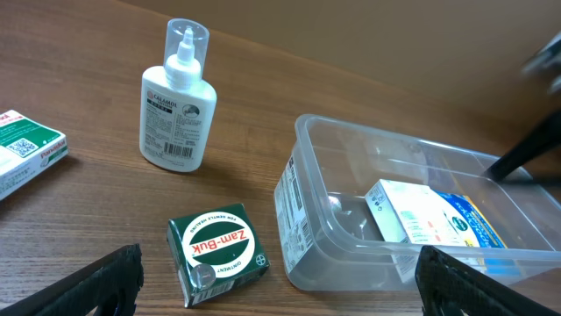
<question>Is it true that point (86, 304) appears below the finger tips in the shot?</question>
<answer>Yes.</answer>
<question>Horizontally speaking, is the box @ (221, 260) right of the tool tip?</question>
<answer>no</answer>
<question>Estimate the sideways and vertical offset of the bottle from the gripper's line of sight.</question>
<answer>Shift 8.3 cm left and 1.1 cm up.</answer>
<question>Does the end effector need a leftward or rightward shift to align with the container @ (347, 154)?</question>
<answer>For the container @ (347, 154), it's right.</answer>
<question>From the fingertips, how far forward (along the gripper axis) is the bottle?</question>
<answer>15.4 cm in the pointing direction.</answer>
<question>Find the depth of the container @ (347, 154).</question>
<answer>It's roughly 29.7 cm from the lens.</answer>
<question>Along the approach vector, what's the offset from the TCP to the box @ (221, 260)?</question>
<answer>Approx. 8.5 cm.</answer>
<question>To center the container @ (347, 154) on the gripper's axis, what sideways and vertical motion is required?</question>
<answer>Shift 6.9 cm right and 5.4 cm down.</answer>
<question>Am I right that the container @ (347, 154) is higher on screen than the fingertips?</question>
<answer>Yes.</answer>
